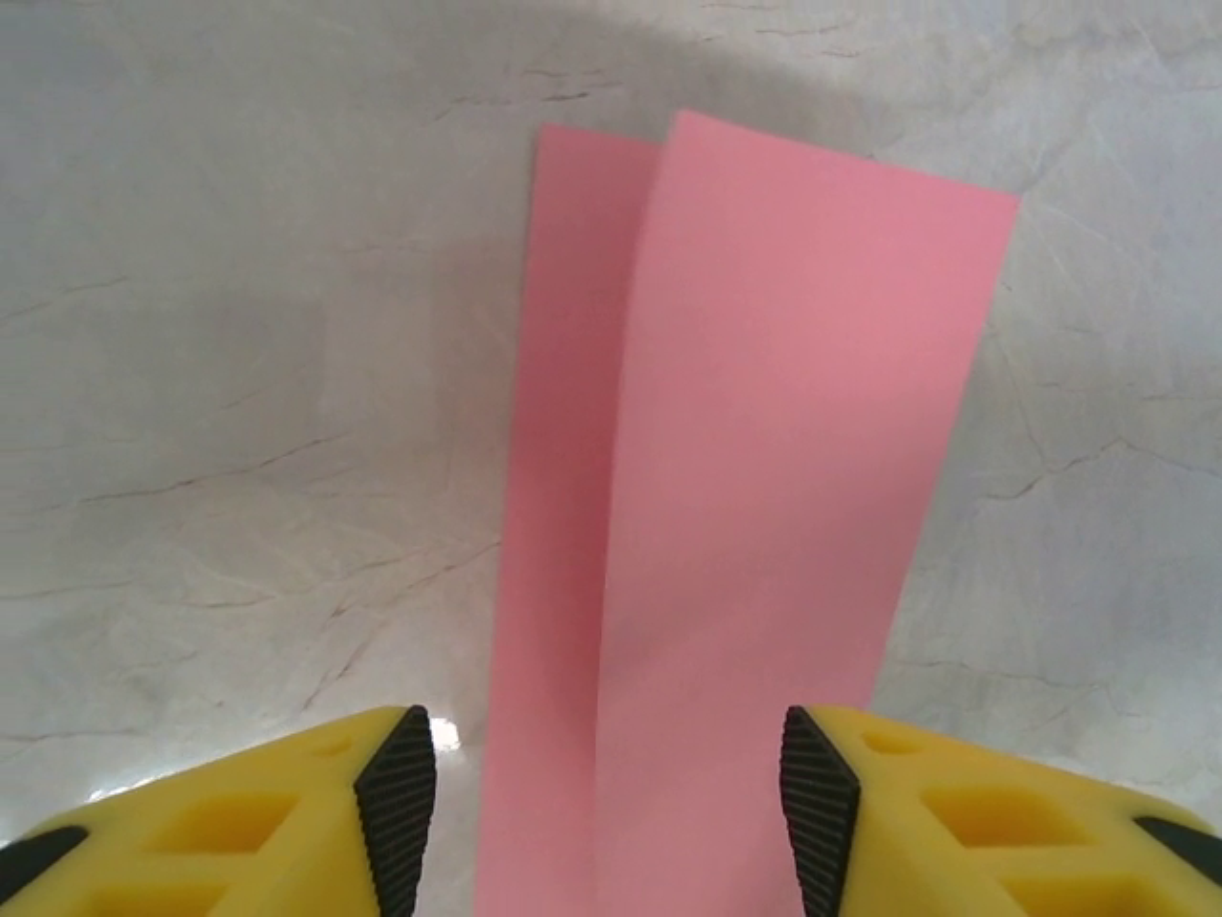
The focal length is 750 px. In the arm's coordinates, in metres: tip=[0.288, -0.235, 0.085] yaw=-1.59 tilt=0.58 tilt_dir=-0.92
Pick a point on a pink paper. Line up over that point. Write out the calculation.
Pink paper: at (812, 287)
Spot straight below the gripper: (452, 603)
Offset right in the picture ≈ 0.090 m
Offset up in the picture ≈ 0.068 m
Picture right, in the arm's axes = (cos(yaw), sin(yaw)) = (cos(-1.59), sin(-1.59)) = (-0.019, -1.000)
Picture up, in the arm's axes = (-sin(yaw), cos(yaw)) = (1.000, -0.019)
Move = offset right × picture right + offset up × picture up = 0.090 × (-0.019, -1.000) + 0.068 × (1.000, -0.019) = (0.066, -0.091) m
Goal = tip + move = (0.288, -0.235) + (0.066, -0.091) = (0.354, -0.326) m
Length of the move = √(0.066² + (-0.091)²) = 0.112 m
Lined up before the move (within 0.02 m)? 0.112 ≥ 0.02, so no
